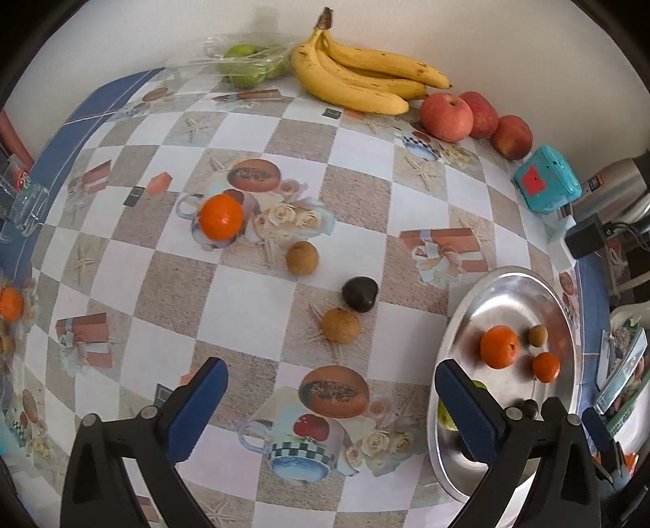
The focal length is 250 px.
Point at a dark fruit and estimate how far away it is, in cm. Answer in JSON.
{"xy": [360, 293], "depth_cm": 17.8}
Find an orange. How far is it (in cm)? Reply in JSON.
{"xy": [220, 215], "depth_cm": 16.6}
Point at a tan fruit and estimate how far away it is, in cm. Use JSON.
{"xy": [340, 325], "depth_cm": 16.5}
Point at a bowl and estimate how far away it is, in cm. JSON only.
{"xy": [508, 284], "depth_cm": 19.8}
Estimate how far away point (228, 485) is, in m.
0.14
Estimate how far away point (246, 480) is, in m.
0.14
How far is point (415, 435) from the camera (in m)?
0.17
